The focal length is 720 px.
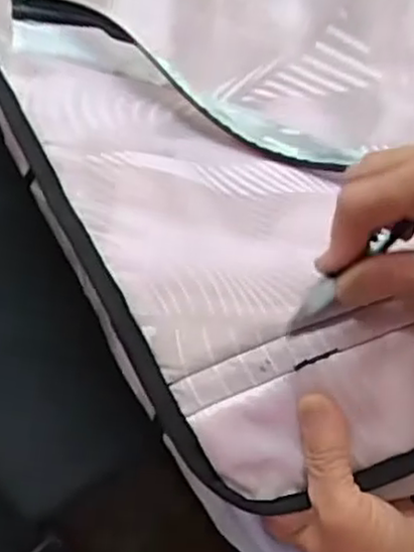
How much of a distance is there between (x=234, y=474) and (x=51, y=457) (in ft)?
0.58

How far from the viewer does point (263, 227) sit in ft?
1.42

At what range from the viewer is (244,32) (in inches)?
23.85

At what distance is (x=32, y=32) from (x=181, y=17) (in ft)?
0.37

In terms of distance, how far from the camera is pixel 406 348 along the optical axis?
0.36m

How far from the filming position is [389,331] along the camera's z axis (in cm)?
36.6

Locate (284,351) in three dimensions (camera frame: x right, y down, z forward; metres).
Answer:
(0.038, 0.038, 0.353)

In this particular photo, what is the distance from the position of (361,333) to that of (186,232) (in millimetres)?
117

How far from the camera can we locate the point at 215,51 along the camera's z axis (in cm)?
61.1

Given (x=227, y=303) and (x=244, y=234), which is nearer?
(x=227, y=303)

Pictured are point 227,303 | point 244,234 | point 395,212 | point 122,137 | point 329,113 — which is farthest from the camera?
point 329,113

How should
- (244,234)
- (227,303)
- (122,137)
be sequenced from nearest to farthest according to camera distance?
(227,303), (244,234), (122,137)

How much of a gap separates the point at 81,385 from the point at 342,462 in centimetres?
24.4

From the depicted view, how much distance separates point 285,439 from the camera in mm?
346

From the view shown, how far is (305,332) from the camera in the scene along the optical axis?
1.171ft

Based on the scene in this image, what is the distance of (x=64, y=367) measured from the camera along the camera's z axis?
52.6cm

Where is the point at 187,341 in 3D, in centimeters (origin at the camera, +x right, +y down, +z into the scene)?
(-0.9, 3.3, 35.5)

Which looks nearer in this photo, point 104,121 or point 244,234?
point 244,234

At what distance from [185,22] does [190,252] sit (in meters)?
0.26

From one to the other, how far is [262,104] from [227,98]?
0.086 feet

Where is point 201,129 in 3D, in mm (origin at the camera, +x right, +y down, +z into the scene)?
(-2, -94, 517)

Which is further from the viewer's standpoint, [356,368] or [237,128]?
[237,128]

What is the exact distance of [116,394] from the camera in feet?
1.73
